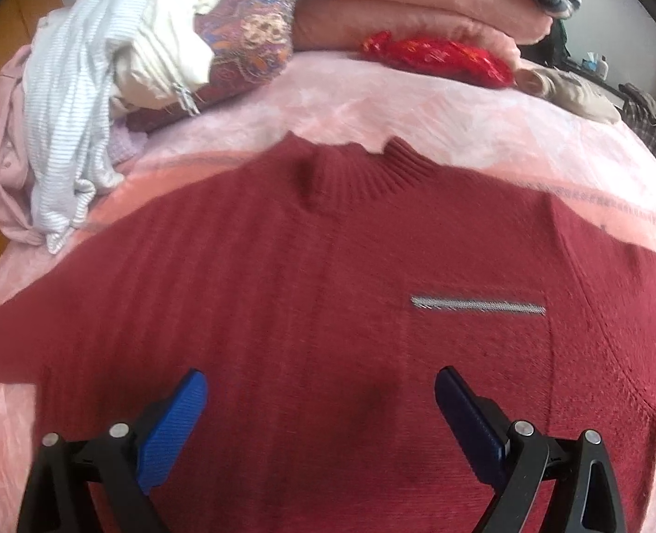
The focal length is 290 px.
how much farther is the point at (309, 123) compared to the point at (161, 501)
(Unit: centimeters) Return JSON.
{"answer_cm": 20.8}

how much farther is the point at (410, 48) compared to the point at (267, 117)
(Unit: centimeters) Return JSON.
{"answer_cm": 7.1}

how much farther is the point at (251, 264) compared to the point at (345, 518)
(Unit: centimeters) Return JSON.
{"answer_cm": 8.5}

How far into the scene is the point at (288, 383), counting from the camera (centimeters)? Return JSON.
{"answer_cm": 13.3}

